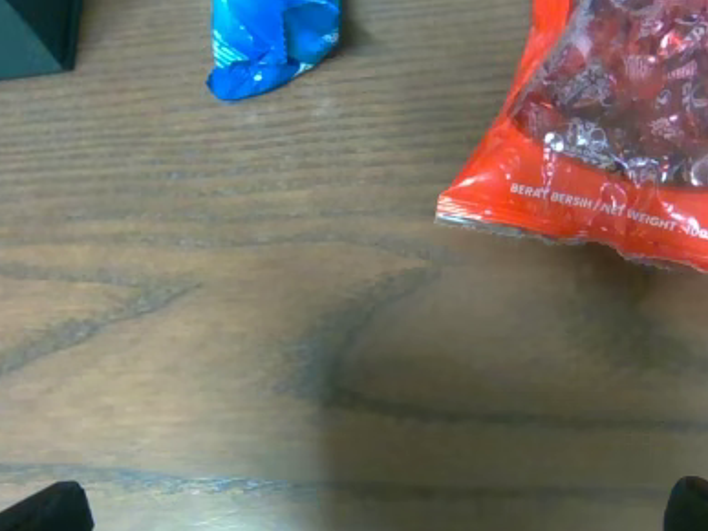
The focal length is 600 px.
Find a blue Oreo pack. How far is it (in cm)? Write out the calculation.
Pixel: (271, 28)
Endpoints: (213, 42), (339, 42)
Apparent size = 339 − 213 = 126 px
Real size ≈ 4.4 cm
Depth = focal length × real size / apparent size = 600 × 4.4 / 126 = 21.0 cm
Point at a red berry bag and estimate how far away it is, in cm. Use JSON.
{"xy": [659, 119], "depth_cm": 17.0}
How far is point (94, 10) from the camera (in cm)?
23.5
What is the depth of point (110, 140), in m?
0.22
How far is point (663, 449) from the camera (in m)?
0.17
